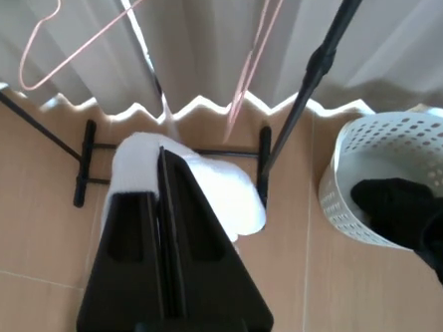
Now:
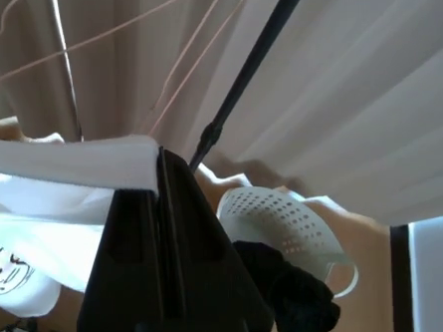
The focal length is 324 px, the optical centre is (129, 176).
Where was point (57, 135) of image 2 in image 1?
[137, 105]
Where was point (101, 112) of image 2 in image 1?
[177, 68]
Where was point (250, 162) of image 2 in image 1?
[368, 83]
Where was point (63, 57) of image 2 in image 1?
[127, 18]
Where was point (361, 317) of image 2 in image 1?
out of view
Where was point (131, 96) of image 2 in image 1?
[209, 41]
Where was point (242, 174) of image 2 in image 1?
[359, 101]
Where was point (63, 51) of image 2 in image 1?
[125, 11]
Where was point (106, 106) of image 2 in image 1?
[182, 60]
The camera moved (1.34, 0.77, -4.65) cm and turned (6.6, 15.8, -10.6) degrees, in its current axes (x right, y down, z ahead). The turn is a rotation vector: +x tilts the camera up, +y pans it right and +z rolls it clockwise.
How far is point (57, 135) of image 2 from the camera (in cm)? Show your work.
Match in image 1: (137, 105)
Lens distortion: small
Without the rotation = (137, 105) rotated by (-6.6, -15.8, 10.6) degrees = (57, 136)
Parallax in y = 136 − 135 = 1 px, too small to triangulate
Depth by eye ≈ 144.4 cm
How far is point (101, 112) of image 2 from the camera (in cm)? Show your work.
Match in image 1: (177, 68)
Lens distortion: small
Without the rotation = (177, 68) rotated by (-6.6, -15.8, 10.6) degrees = (102, 111)
Parallax in x = 102 − 101 = 1 px, too small to triangulate
Depth by eye ≈ 116.9 cm
